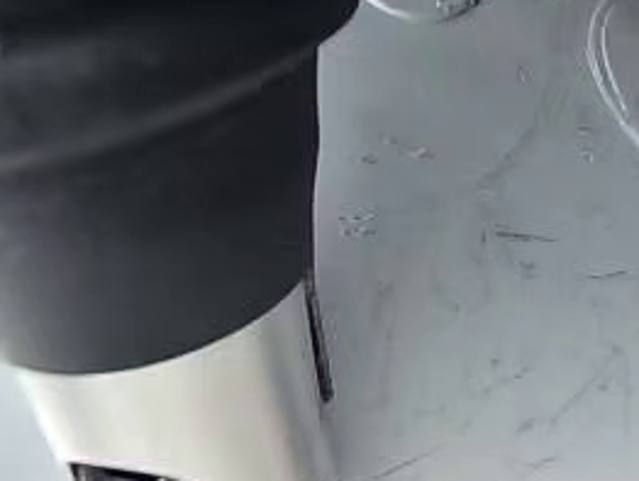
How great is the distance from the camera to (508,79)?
8.2 cm

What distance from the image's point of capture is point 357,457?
89 mm

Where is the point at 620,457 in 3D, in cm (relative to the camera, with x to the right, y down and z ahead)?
(3.7, 2.6, 8.9)

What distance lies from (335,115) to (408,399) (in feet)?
0.111

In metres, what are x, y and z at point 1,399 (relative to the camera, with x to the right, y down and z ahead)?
(-0.042, 0.021, 0.104)

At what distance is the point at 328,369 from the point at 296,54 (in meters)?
0.041

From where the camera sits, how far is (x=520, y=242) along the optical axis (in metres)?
0.080

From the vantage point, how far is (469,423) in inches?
3.39

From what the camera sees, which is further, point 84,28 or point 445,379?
point 445,379

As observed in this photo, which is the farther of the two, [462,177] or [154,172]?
[462,177]

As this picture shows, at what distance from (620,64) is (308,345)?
48 millimetres

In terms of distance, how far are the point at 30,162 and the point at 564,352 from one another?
58 millimetres

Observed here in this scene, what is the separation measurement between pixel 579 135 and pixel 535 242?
13 mm

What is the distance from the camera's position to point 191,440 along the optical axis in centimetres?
7.2

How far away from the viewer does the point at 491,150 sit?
0.080 m

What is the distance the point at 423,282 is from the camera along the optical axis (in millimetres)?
82

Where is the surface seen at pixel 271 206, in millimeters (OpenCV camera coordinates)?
(-4, -3, 66)

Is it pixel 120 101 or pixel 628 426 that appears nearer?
pixel 120 101

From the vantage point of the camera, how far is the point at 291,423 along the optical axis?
0.077 meters

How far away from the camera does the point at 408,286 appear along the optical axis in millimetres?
83
